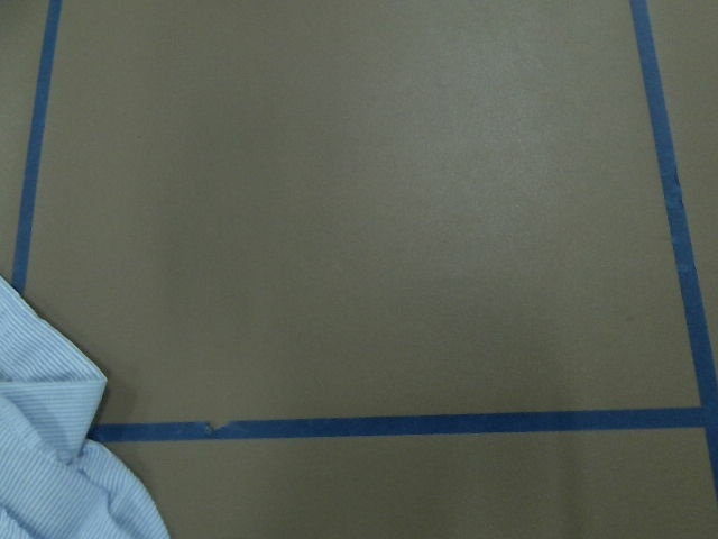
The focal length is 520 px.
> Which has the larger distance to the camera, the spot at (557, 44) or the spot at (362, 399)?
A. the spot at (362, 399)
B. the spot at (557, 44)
B.
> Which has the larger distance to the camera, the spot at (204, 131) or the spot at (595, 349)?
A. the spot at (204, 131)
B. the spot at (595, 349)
A.
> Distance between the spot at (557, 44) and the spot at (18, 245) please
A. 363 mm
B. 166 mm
A.
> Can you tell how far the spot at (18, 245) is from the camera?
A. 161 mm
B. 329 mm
B.
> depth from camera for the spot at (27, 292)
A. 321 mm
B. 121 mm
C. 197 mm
A.
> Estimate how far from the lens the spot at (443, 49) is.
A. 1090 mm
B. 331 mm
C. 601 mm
B.
